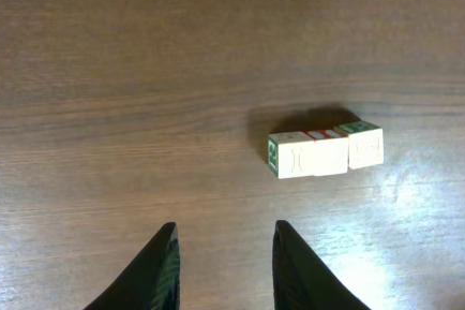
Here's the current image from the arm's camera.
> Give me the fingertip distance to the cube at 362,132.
roughly 22.1cm
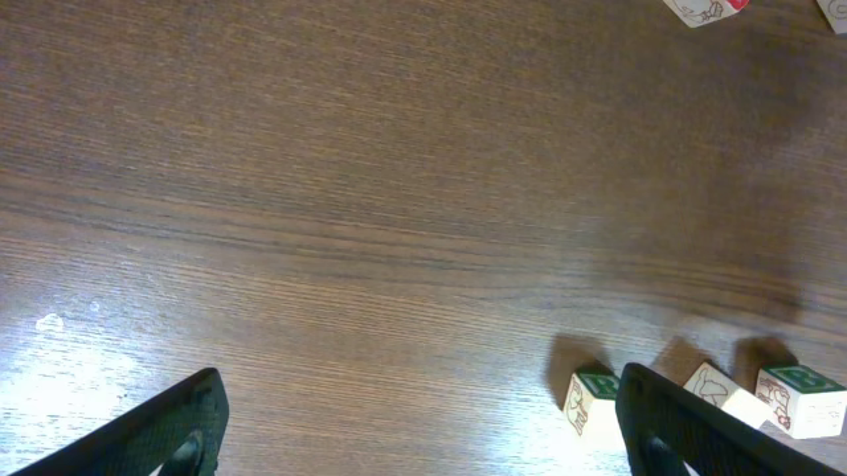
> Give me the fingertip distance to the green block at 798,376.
roughly 29.3cm
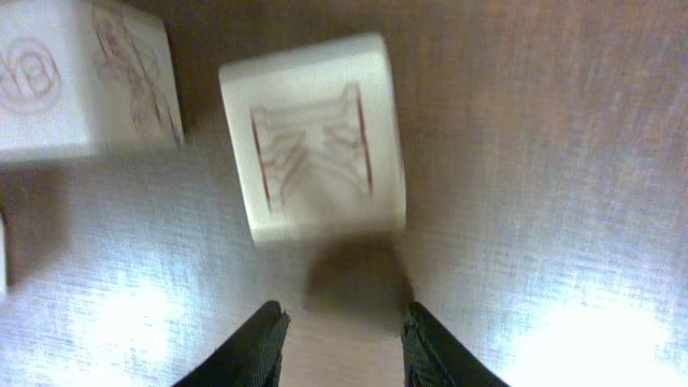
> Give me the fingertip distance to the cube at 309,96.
roughly 6.2cm
